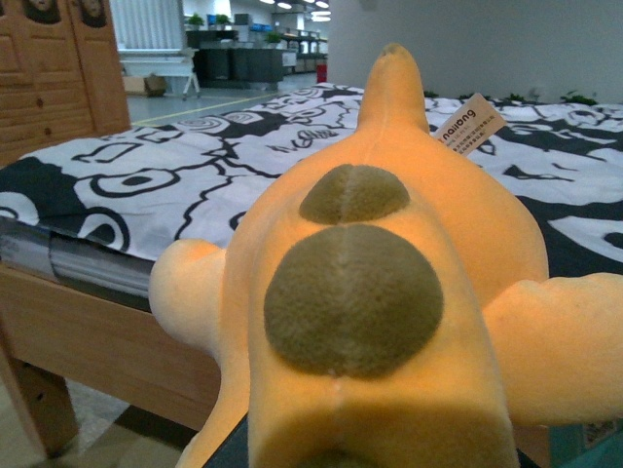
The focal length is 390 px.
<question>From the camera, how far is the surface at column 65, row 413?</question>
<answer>Approx. 69.0 centimeters</answer>
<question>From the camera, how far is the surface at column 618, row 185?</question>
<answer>Approx. 49.8 centimeters</answer>
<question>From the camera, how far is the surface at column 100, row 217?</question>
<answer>Approx. 41.7 centimeters</answer>
